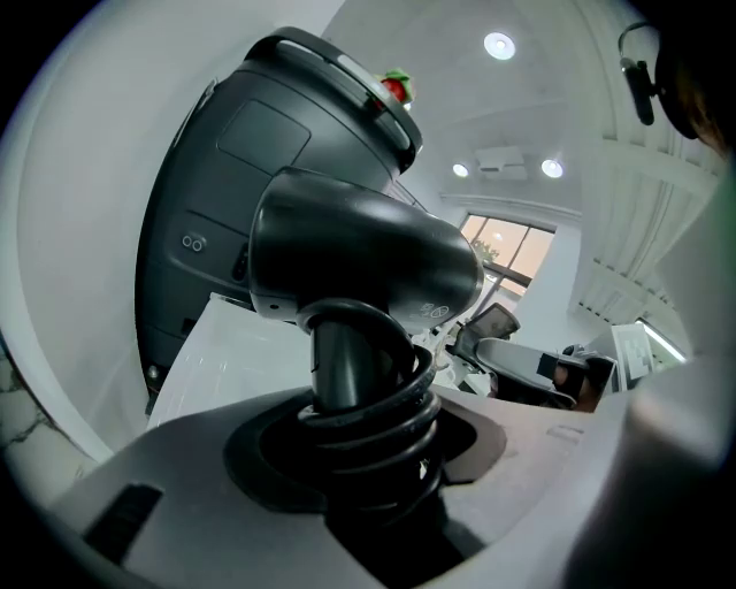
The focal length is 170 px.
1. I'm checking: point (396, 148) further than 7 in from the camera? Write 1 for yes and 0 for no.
1
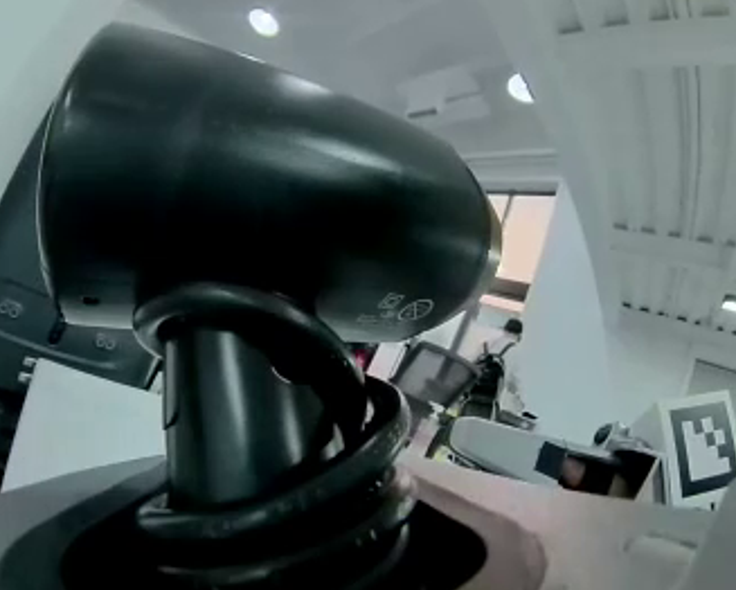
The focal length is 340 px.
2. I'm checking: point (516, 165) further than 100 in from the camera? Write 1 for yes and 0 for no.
1
